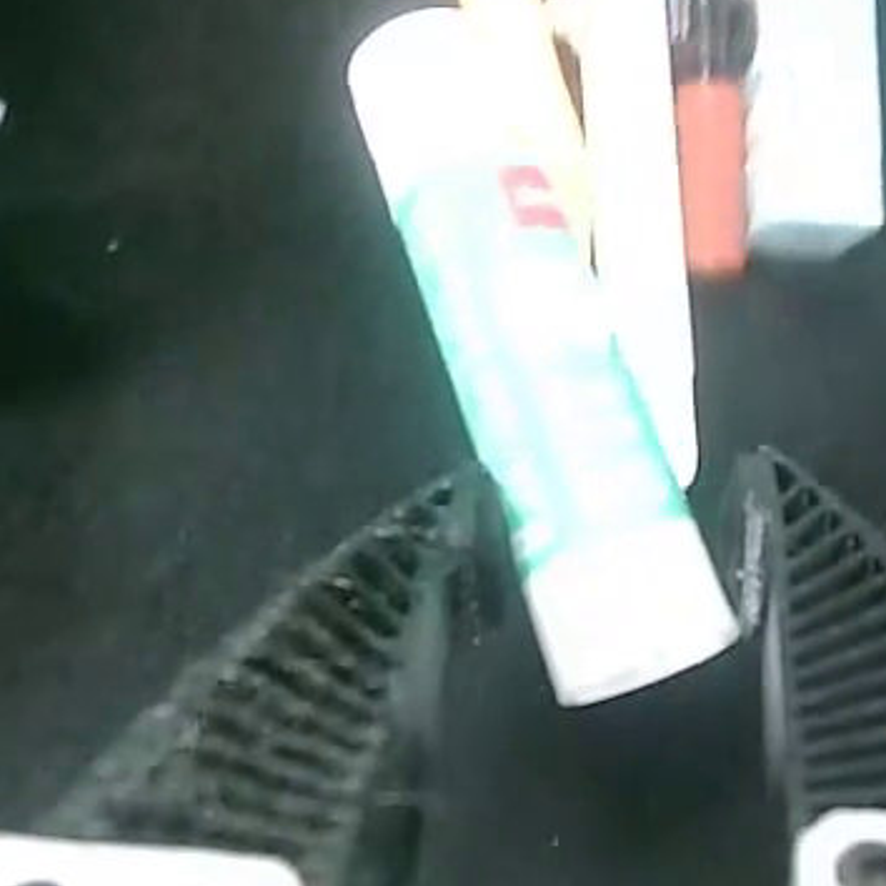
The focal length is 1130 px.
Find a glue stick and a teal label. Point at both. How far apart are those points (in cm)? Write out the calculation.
Glue stick: at (626, 601), depth ~ 11.4 cm
Teal label: at (554, 414), depth ~ 11.9 cm
Difference in the image plane ~ 2.0 cm
Depth difference = 11.9 - 11.4 = 0.5 cm
Straight-line distance = sqrt(difference in the image plane**2 + depth difference**2) = sqrt(2.0**2 + 0.5**2) = 2.1 cm
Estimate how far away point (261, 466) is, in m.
0.148
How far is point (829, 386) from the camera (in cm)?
16.3
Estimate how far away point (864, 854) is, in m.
0.078
